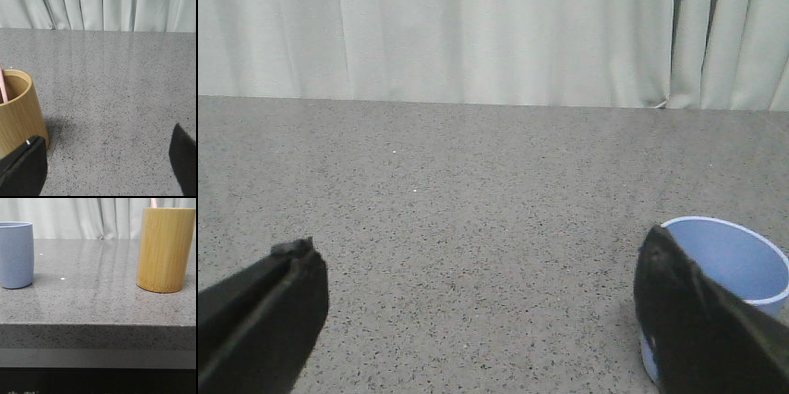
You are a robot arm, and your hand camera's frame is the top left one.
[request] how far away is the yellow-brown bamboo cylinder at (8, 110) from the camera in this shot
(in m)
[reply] 0.248 metres
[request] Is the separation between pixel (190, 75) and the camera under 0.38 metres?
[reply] no
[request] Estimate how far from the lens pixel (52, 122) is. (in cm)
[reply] 39.0 centimetres
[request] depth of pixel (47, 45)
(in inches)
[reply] 25.3 inches
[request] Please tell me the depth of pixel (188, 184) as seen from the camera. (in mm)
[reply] 93 millimetres
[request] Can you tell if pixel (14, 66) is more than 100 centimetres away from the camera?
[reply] no
